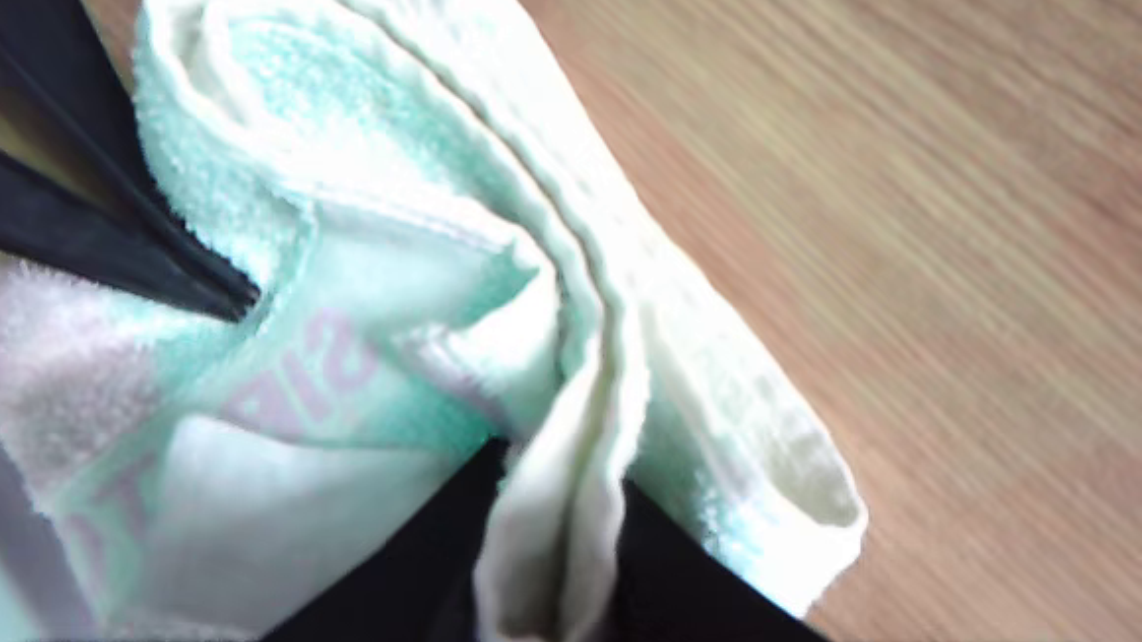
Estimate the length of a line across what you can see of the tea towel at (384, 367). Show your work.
True size ≈ 10.3 cm
Edges: (81, 586), (632, 189)
Apparent size = √((632 - 81)² + (586 - 189)²) = 679 px
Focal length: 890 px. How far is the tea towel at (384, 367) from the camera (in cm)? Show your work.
Depth = focal length × true size / apparent size = 890 × 10.3 / 679 = 13.5 cm
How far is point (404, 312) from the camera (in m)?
0.126
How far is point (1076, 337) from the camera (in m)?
0.115
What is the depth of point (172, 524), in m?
0.130
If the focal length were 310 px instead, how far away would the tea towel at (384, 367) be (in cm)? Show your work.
Depth = focal length × true size / apparent size = 310 × 10.3 / 679 = 4.7 cm
